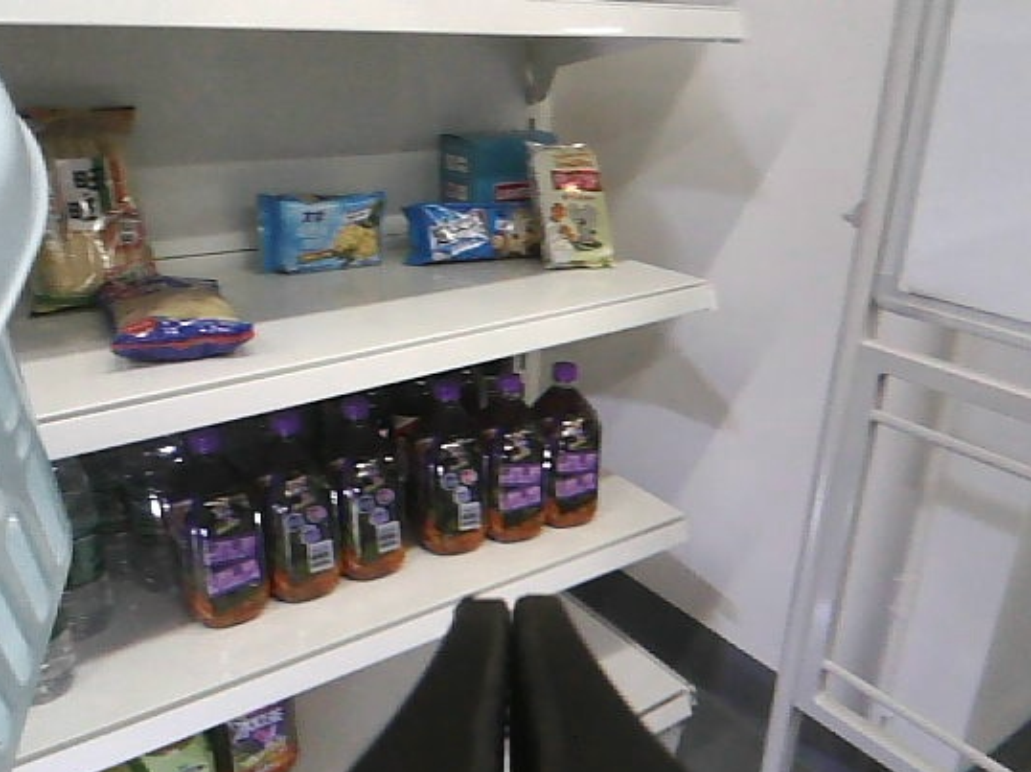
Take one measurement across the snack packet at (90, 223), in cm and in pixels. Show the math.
Real size ≈ 18.8 cm
Opposite edges: (87, 110), (93, 299)
Apparent size = √((93 − 87)² + (299 − 110)²) = 189 px
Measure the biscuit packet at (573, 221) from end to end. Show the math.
Real size ≈ 14.0 cm
Opposite edges: (563, 143), (579, 265)
Apparent size = √((579 − 563)² + (265 − 143)²) = 123 px
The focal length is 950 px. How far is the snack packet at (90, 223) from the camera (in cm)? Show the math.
Distance = focal length × real size / apparent size = 950 × 18.8 / 189 = 94.5 cm
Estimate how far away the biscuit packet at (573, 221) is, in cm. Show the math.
Distance = focal length × real size / apparent size = 950 × 14.0 / 123 = 108.1 cm
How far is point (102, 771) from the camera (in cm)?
85.4
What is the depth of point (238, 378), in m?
0.78
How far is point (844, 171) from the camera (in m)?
1.06
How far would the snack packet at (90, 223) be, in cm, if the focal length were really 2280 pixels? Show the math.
Distance = focal length × real size / apparent size = 2280 × 18.8 / 189 = 226.8 cm
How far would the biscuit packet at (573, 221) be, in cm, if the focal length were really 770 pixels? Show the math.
Distance = focal length × real size / apparent size = 770 × 14.0 / 123 = 87.6 cm
